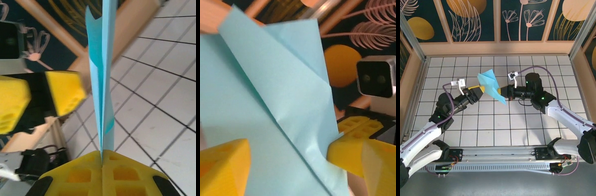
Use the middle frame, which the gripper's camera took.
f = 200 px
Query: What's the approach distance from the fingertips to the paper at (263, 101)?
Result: 0.044 meters.
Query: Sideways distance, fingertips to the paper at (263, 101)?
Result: 0.028 meters to the left.
